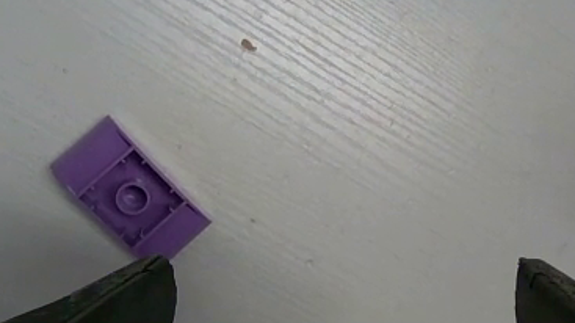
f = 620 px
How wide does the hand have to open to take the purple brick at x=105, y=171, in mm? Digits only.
31

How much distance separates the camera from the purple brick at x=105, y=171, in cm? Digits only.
24.5

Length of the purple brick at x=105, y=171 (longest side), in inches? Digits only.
2.4

